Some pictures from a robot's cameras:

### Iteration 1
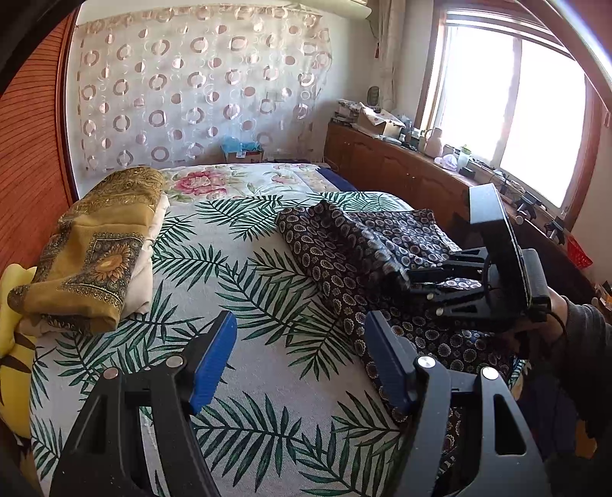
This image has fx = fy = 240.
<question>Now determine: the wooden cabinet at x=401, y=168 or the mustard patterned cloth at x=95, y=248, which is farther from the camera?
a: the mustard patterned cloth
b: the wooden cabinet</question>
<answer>b: the wooden cabinet</answer>
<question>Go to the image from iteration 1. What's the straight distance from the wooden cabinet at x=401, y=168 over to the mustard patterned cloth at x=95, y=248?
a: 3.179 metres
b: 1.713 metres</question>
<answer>b: 1.713 metres</answer>

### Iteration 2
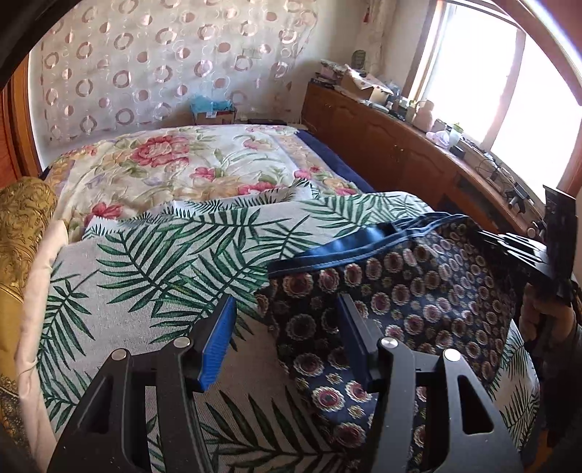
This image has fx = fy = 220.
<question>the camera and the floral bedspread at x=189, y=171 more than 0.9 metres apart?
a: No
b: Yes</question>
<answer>a: No</answer>
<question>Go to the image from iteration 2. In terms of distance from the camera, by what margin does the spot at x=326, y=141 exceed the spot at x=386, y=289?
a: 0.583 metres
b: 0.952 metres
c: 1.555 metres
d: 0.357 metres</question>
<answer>c: 1.555 metres</answer>
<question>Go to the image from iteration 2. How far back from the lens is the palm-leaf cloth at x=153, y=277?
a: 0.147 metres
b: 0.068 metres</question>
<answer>a: 0.147 metres</answer>
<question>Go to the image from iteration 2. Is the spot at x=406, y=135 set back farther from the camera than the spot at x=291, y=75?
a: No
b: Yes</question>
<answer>a: No</answer>
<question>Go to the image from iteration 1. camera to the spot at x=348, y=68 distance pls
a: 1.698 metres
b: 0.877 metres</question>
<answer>a: 1.698 metres</answer>
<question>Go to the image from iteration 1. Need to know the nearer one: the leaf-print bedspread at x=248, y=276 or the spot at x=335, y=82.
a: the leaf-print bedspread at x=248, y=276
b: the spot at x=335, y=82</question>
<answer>a: the leaf-print bedspread at x=248, y=276</answer>
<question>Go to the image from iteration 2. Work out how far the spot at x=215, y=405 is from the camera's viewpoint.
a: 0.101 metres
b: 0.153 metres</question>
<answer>a: 0.101 metres</answer>
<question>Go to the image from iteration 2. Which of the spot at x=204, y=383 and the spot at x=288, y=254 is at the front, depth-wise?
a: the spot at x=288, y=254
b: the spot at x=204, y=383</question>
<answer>b: the spot at x=204, y=383</answer>
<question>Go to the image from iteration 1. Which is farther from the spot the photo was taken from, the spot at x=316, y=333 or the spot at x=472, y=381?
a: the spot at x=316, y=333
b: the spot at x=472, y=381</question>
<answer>a: the spot at x=316, y=333</answer>
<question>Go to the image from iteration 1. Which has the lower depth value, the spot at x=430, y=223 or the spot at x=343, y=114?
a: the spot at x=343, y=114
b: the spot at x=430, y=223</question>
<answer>b: the spot at x=430, y=223</answer>
